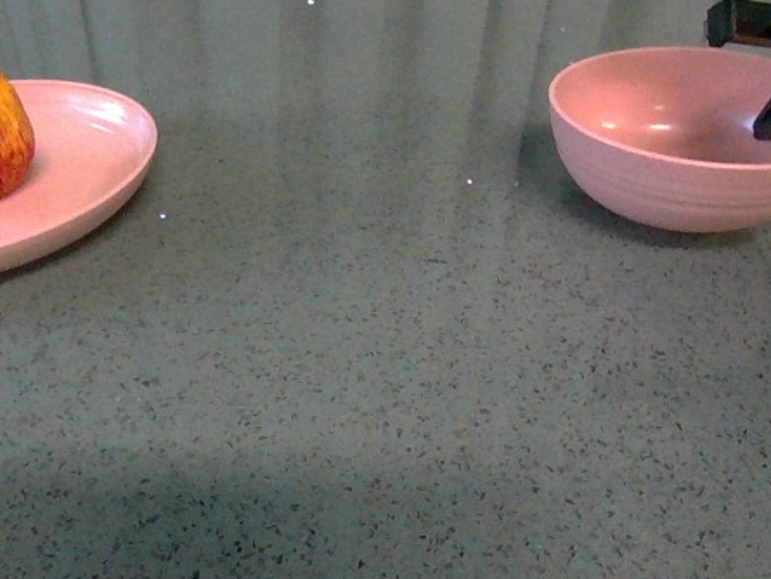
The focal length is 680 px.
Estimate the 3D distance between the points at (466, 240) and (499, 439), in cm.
12.1
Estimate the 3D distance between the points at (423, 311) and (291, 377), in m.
0.068
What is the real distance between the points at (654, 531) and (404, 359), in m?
0.100
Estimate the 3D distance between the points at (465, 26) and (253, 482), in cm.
51.3
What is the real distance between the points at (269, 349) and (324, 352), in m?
0.022
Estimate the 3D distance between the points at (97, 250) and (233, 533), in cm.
16.4
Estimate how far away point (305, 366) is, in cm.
26.4
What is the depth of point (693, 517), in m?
0.211
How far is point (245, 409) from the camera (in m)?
0.247
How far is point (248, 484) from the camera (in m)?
0.222
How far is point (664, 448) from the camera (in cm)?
23.2
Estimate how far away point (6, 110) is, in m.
0.332
